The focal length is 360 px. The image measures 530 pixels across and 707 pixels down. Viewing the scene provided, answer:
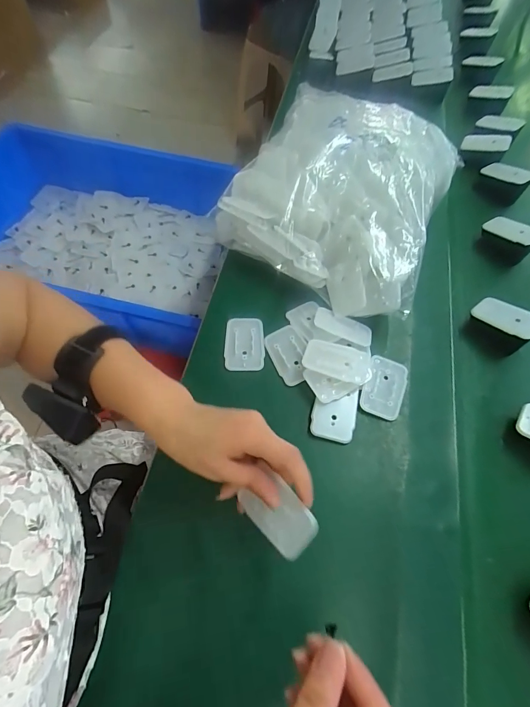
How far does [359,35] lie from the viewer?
64.4cm

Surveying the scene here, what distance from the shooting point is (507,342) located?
1.361ft

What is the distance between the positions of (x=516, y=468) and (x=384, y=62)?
0.67m

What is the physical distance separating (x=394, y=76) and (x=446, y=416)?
0.58 meters

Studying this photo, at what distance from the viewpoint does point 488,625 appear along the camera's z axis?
30.5 centimetres

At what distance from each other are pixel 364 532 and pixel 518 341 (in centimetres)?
27.5

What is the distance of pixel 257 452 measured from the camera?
0.880 ft

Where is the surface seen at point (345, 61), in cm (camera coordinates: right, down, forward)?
(13.9, -50.5, 62.2)

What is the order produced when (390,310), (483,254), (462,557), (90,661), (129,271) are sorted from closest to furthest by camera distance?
(90,661)
(462,557)
(390,310)
(483,254)
(129,271)

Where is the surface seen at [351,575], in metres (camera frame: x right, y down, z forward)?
(0.079, 0.202, 0.326)

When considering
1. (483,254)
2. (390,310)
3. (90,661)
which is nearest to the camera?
(90,661)

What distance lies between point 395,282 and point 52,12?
2340 millimetres

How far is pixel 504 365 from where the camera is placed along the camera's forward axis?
0.42 meters

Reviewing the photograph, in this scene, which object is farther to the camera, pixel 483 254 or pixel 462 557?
pixel 483 254

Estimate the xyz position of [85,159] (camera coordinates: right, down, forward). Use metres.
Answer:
(-0.371, -0.400, 0.741)

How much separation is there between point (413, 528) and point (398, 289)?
0.788 ft

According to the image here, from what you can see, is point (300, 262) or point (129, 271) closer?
point (300, 262)

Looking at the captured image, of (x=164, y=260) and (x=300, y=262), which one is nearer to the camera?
(x=300, y=262)

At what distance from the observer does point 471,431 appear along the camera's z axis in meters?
0.38

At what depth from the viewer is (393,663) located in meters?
0.30

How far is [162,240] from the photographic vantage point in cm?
75.8

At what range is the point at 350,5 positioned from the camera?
671 millimetres

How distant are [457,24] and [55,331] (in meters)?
0.98
